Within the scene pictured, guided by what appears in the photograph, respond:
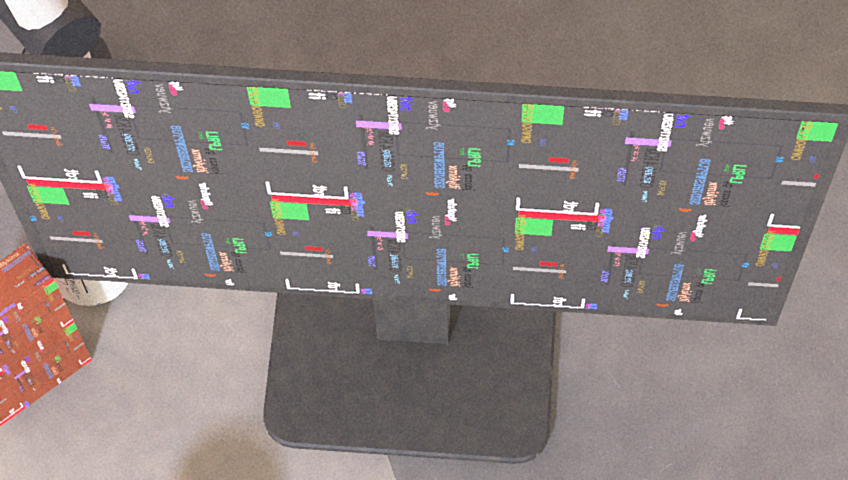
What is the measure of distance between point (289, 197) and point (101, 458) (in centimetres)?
34.1

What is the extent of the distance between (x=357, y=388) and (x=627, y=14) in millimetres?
402

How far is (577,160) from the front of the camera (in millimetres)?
1261

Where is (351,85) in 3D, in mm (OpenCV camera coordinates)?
(-42, -90, 1196)

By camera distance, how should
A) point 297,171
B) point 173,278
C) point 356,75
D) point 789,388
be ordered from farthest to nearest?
1. point 789,388
2. point 173,278
3. point 297,171
4. point 356,75

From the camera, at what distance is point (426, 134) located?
4.085ft

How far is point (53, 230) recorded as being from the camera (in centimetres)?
142.6

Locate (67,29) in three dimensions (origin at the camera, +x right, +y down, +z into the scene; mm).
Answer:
(-274, -162, 1579)

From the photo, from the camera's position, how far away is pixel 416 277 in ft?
4.763

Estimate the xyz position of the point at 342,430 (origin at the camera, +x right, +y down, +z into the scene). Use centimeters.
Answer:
(-6.2, 14.6, 156.9)

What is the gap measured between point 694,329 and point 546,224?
0.983ft

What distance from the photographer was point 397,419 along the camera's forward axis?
5.157ft

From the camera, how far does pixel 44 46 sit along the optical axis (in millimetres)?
1574

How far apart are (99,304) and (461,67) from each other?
358 mm

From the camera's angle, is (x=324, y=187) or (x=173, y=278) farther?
(x=173, y=278)

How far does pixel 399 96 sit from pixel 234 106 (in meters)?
0.103

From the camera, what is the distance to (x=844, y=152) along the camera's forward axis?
5.475ft

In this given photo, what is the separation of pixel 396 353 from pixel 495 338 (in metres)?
0.078

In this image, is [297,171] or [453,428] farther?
[453,428]

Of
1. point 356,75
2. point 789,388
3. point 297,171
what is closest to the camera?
point 356,75

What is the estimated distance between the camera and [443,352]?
5.227ft

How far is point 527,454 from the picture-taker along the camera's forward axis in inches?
61.37
